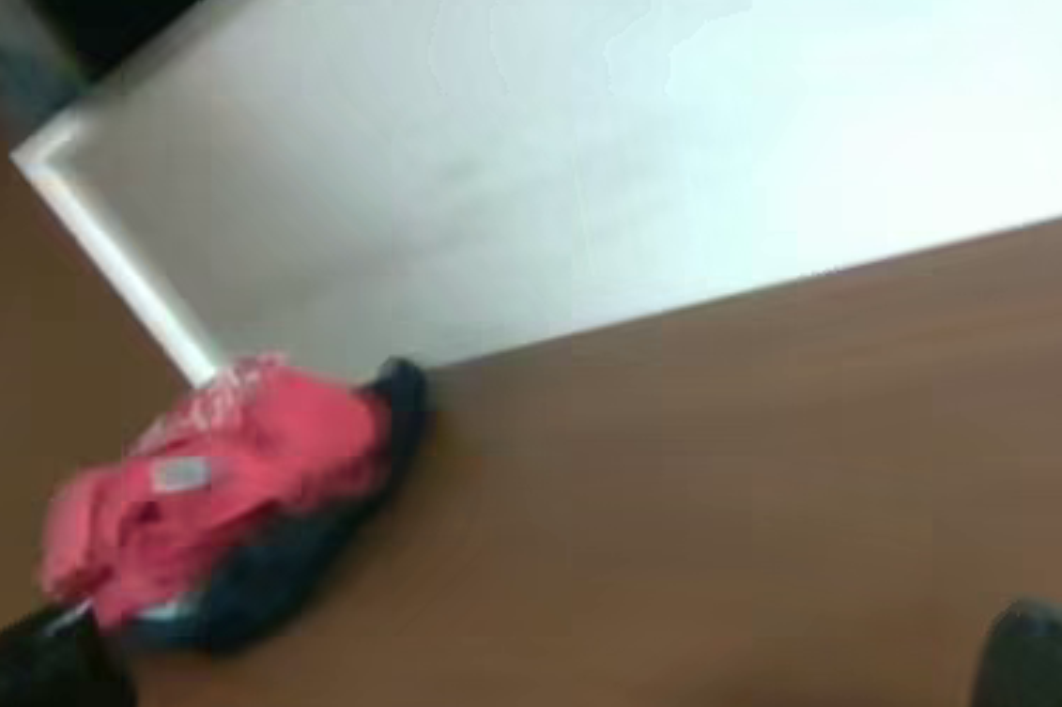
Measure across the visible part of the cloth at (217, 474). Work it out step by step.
Physical span ≈ 26.0 cm
Edge pixels: (40, 575), (359, 395)
Span in pixels = √((359 - 40)² + (575 - 395)²) = 366 px
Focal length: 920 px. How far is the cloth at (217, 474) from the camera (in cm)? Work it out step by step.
Depth = focal length × physical span / span in pixels = 920 × 26.0 / 366 = 65.4 cm
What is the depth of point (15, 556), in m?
0.913
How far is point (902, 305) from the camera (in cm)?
57.1
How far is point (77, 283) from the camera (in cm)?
105.6
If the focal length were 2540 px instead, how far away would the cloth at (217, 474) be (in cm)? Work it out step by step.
Depth = focal length × physical span / span in pixels = 2540 × 26.0 / 366 = 180.4 cm
